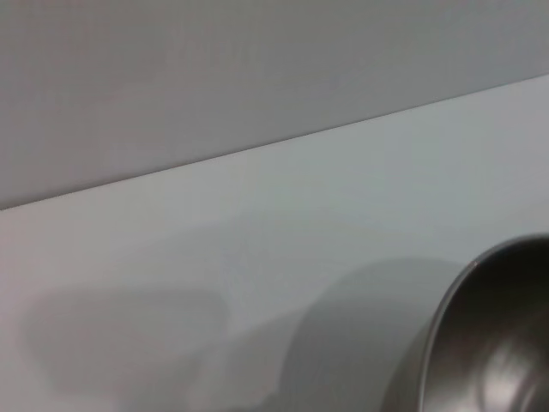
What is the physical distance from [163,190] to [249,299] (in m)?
0.107

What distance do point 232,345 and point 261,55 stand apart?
0.185m

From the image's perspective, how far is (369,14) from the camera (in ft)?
1.140

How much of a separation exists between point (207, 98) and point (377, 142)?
6.55 inches

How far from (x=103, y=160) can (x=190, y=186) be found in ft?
0.215

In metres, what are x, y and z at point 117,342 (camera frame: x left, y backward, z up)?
(0.090, -0.313, -0.080)

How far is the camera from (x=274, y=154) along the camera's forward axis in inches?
16.66

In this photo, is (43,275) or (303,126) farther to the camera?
(303,126)

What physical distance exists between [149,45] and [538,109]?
1.241ft

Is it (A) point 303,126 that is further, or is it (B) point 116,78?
(A) point 303,126

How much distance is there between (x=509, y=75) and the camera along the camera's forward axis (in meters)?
0.495

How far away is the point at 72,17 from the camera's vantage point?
10.40 inches

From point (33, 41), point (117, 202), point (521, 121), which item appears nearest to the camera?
point (33, 41)

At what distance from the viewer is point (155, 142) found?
366 millimetres

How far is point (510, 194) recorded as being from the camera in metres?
0.430

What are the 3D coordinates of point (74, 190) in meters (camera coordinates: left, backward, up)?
(0.137, -0.372, 0.013)

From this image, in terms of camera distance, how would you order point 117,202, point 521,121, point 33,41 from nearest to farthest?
point 33,41 → point 117,202 → point 521,121

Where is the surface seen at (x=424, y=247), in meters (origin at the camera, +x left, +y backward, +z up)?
(-0.114, -0.386, -0.029)

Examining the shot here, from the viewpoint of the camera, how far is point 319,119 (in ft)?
1.402

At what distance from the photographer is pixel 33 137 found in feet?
1.042

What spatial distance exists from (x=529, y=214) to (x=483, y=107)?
11.6cm

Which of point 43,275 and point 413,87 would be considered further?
point 413,87

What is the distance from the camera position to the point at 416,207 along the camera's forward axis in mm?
409
